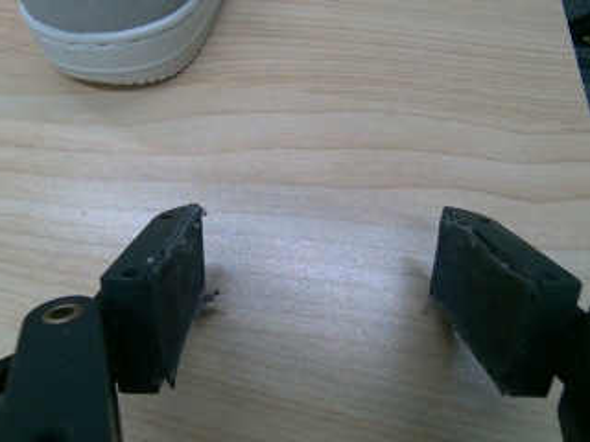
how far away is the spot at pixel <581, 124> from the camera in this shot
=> The camera is 137 mm from the spot at pixel <581, 124>.
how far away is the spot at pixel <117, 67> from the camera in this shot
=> The camera is 127 mm from the spot at pixel <117, 67>.
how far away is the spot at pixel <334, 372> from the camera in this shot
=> The camera is 97 mm from the spot at pixel <334, 372>.
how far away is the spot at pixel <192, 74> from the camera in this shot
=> The camera is 144 mm from the spot at pixel <192, 74>.
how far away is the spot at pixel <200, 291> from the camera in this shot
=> The camera is 87 mm from the spot at pixel <200, 291>.
